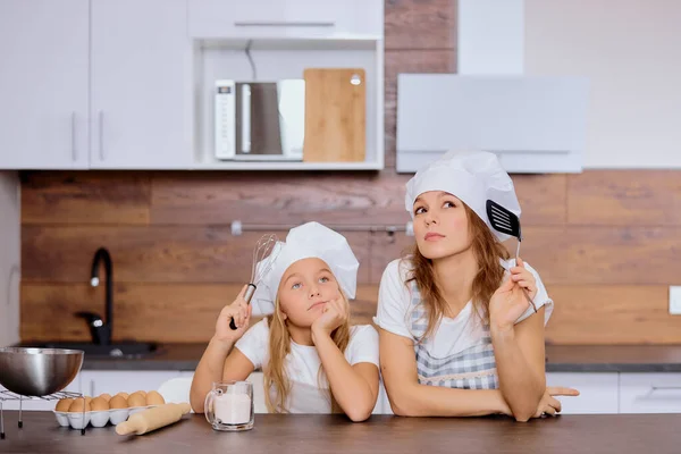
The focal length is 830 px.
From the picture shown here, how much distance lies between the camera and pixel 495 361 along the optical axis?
1859mm

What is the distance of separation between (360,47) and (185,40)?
25.4 inches

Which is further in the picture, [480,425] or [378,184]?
[378,184]

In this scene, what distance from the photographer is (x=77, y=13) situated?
9.62ft

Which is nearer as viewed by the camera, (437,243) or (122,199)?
(437,243)

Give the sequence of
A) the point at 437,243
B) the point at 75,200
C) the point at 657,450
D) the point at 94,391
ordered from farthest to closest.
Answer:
the point at 75,200, the point at 94,391, the point at 437,243, the point at 657,450

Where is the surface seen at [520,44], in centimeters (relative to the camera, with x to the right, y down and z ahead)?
(66, -66, 303)

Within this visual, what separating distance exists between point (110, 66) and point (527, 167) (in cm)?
153

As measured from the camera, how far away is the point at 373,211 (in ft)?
10.7

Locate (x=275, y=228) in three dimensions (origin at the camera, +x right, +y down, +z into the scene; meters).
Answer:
(-0.26, 0.01, 3.25)

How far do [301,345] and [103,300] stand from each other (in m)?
1.47

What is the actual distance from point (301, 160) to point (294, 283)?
1.08m

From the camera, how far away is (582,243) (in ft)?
10.7

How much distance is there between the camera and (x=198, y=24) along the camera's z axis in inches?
115

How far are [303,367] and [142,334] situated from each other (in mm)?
1402

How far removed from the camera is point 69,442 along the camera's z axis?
141 centimetres

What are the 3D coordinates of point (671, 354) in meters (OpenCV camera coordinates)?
(1.18, 0.46, 2.97)

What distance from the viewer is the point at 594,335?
10.6 ft

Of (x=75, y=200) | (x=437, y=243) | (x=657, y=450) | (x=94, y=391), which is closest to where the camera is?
(x=657, y=450)

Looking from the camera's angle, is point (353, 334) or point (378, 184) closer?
point (353, 334)

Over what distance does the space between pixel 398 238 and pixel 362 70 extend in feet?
2.21

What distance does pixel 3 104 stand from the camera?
2.95m

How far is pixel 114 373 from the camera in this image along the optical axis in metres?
2.79
